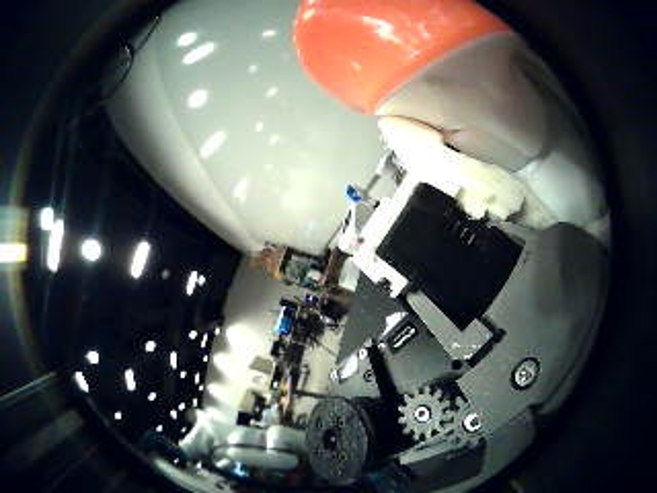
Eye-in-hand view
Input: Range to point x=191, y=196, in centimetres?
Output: roughly 202.0 centimetres
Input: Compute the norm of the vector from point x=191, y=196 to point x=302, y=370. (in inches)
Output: roughly 191.0 inches
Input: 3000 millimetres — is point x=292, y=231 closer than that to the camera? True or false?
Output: true
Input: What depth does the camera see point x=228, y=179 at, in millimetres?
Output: roughly 1161 millimetres
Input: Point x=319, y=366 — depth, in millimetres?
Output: roughly 2923 millimetres
